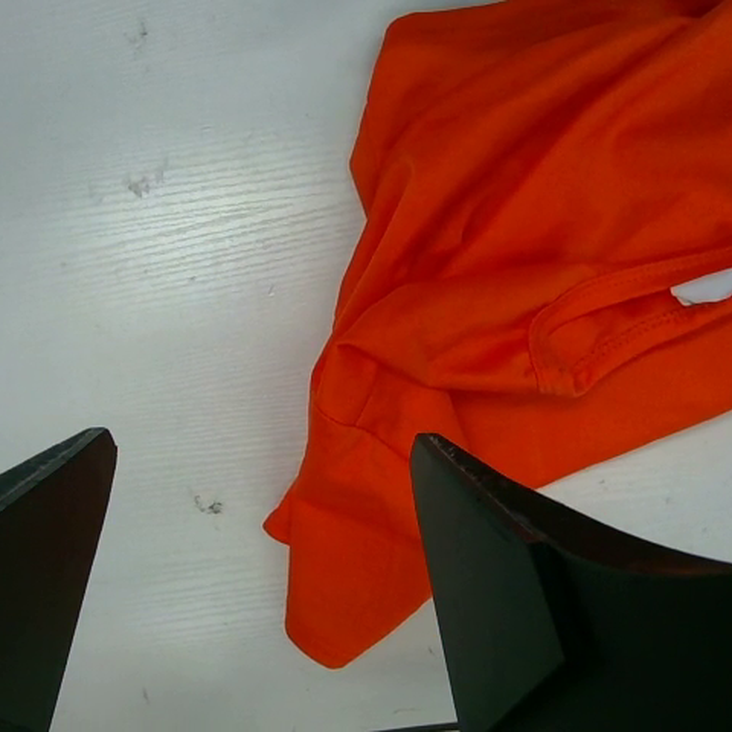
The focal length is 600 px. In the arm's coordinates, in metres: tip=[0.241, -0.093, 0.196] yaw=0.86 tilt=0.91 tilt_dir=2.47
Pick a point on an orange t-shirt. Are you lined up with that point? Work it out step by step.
Orange t-shirt: at (563, 160)
Where the gripper would land, going straight down: (288, 415)
Error right in the image ≈ 0.133 m
Error up in the image ≈ 0.125 m
Image right, in the arm's axes = (cos(yaw), sin(yaw)) = (cos(0.86), sin(0.86)) = (0.652, 0.758)
Image up, in the arm's axes = (-sin(yaw), cos(yaw)) = (-0.758, 0.652)
Move = error right × image right + error up × image up = 0.133 × (0.652, 0.758) + 0.125 × (-0.758, 0.652) = (-0.008, 0.182) m
New position = tip + move = (0.241, -0.093) + (-0.008, 0.182) = (0.233, 0.089) m
Distance to move = √((-0.008)² + 0.182²) = 0.182 m
Lined up (within 0.02 m)? 0.182 ≥ 0.02, so no
